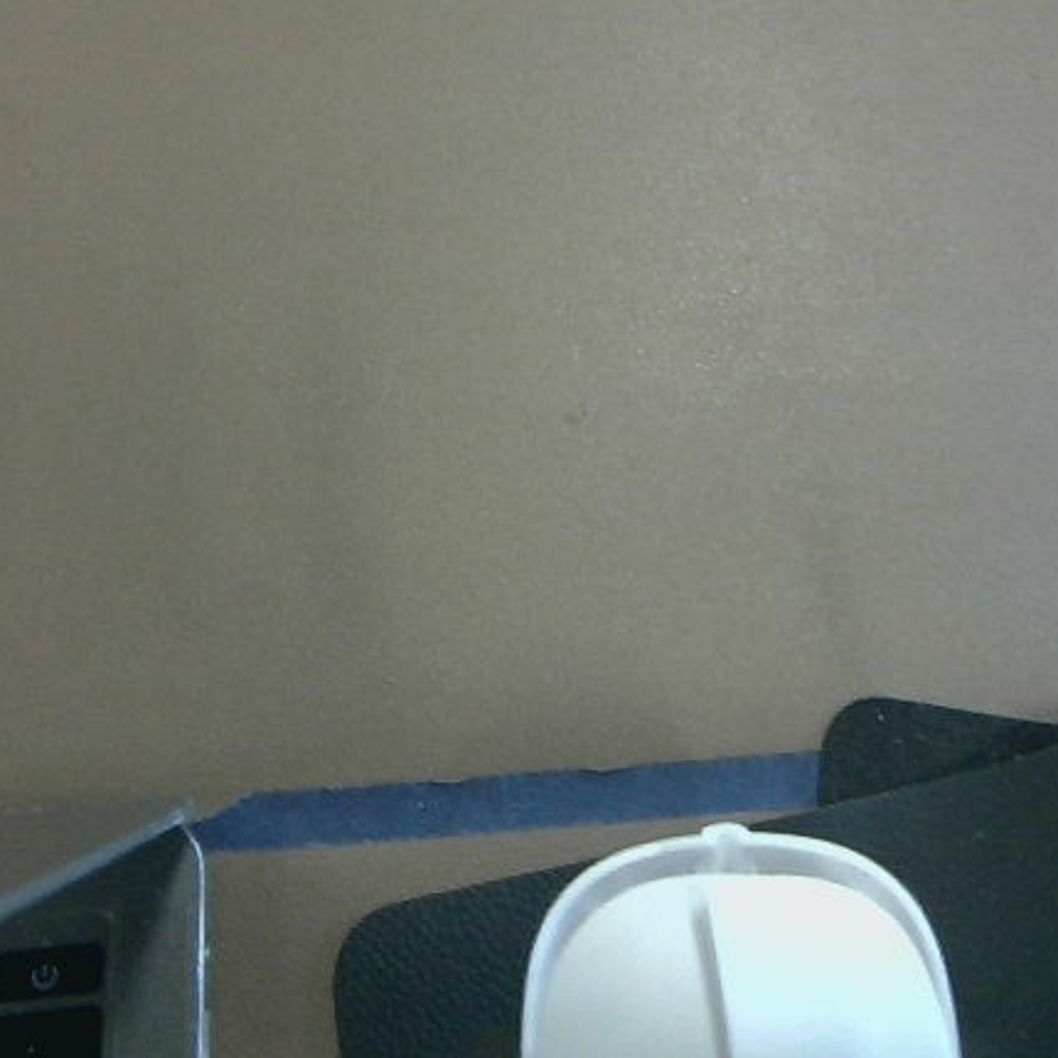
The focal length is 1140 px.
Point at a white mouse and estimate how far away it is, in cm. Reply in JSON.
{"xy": [731, 941], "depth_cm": 14.4}
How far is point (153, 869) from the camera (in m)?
0.188
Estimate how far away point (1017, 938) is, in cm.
19.6
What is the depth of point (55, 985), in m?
0.180
